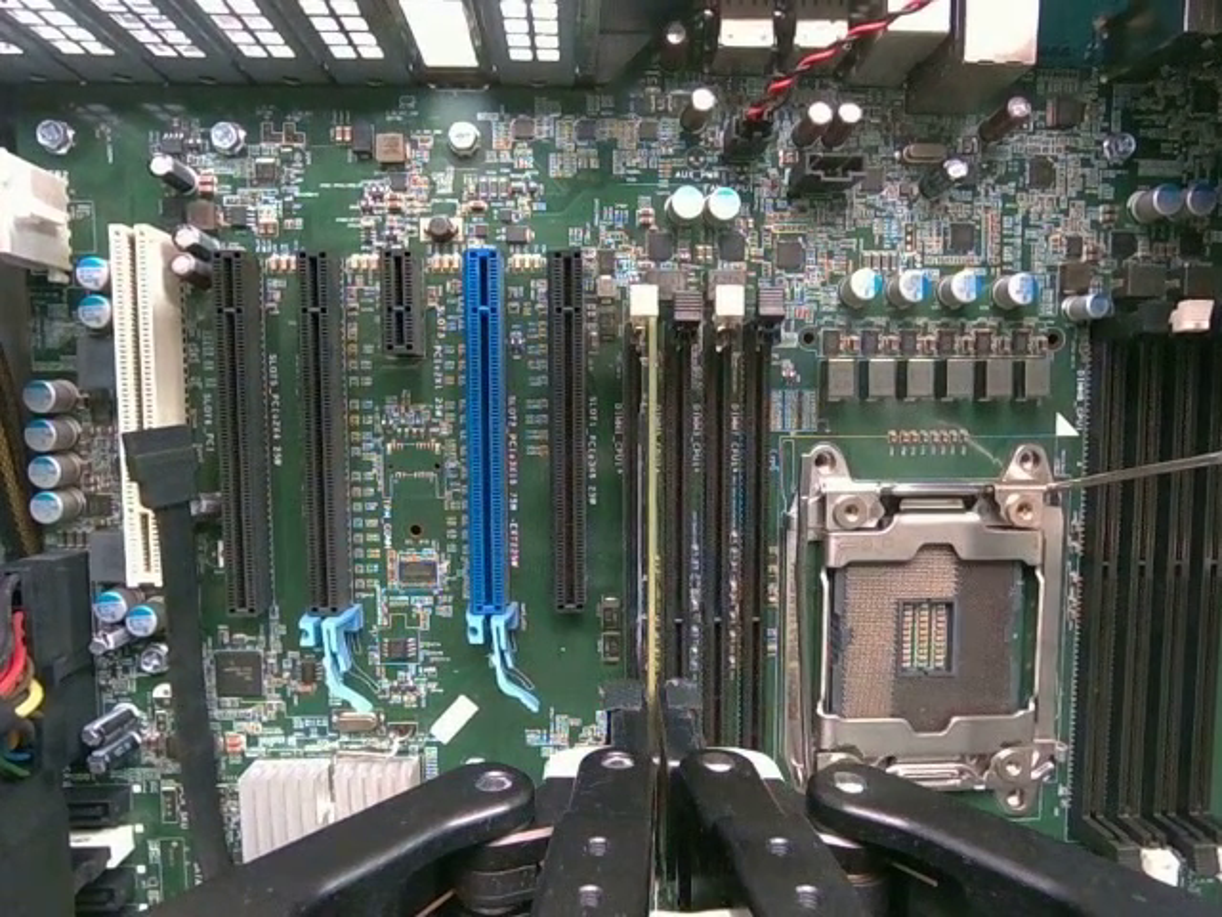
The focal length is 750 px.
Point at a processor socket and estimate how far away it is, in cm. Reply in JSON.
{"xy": [928, 621], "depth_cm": 20.2}
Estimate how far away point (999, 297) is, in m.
0.20
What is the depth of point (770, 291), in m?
0.18
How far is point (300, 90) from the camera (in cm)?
18.7
